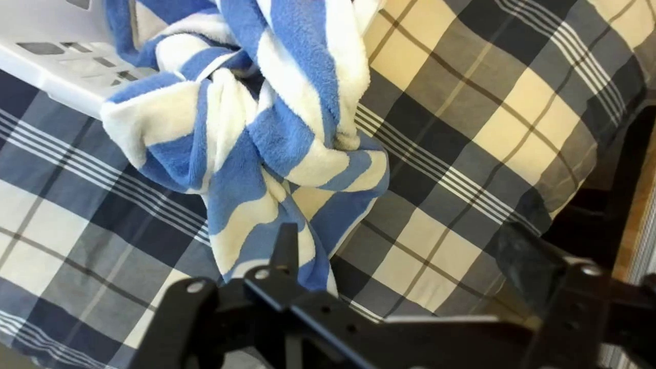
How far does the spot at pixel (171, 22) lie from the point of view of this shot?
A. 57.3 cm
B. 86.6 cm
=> A
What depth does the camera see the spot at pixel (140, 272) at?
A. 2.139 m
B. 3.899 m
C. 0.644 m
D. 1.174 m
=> C
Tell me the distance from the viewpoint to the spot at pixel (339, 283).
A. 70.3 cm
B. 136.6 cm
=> A
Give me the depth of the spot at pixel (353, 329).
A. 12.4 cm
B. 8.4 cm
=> B
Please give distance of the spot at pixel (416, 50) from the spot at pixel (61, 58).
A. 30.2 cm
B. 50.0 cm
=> B
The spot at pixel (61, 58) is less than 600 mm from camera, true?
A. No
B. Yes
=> B
